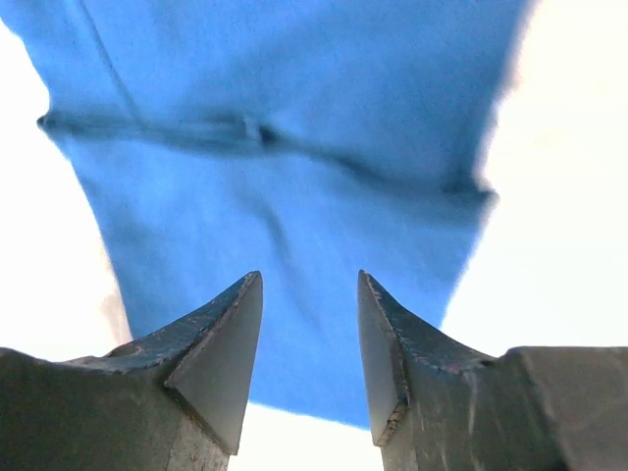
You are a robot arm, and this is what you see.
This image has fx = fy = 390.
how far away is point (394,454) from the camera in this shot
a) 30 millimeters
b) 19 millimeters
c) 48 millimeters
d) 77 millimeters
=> d)
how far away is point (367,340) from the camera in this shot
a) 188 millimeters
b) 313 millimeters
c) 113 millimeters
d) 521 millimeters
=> c)
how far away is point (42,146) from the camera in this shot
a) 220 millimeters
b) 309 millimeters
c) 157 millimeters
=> a)
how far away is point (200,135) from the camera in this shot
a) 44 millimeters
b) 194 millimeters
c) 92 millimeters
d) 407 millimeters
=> b)
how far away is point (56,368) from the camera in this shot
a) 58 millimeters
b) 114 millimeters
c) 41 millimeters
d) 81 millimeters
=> c)
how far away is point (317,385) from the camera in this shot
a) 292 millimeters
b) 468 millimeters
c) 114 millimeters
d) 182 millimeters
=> a)
